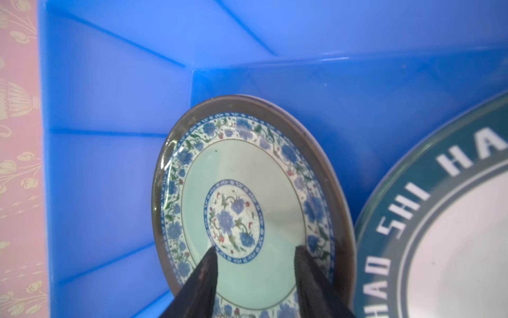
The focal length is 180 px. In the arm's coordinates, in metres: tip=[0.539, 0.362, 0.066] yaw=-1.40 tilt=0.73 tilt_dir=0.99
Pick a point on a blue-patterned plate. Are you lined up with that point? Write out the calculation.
Blue-patterned plate: at (247, 194)
Spot straight below the gripper: (268, 243)
Error right in the image ≈ -0.015 m
Error up in the image ≈ 0.027 m
Image right, in the arm's axes = (cos(yaw), sin(yaw)) = (cos(-1.40), sin(-1.40)) = (0.170, -0.985)
Image up, in the arm's axes = (-sin(yaw), cos(yaw)) = (0.985, 0.170)
Move = error right × image right + error up × image up = -0.015 × (0.170, -0.985) + 0.027 × (0.985, 0.170) = (0.024, 0.019) m
Target = tip + move = (0.539, 0.362) + (0.024, 0.019) = (0.563, 0.381) m
Distance to move = √(0.024² + 0.019²) = 0.031 m
Lined up (within 0.02 m)? 0.031 ≥ 0.02, so no
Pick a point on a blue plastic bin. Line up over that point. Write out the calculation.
Blue plastic bin: at (374, 70)
Spot straight below the gripper: (268, 243)
Error right in the image ≈ 0.054 m
Error up in the image ≈ 0.091 m
Image right, in the arm's axes = (cos(yaw), sin(yaw)) = (cos(-1.40), sin(-1.40)) = (0.170, -0.985)
Image up, in the arm's axes = (-sin(yaw), cos(yaw)) = (0.985, 0.170)
Move = error right × image right + error up × image up = 0.054 × (0.170, -0.985) + 0.091 × (0.985, 0.170) = (0.099, -0.038) m
Target = tip + move = (0.539, 0.362) + (0.099, -0.038) = (0.638, 0.324) m
Distance to move = √(0.099² + (-0.038)²) = 0.106 m
Lined up to begin with (within 0.02 m)? 0.106 ≥ 0.02, so no
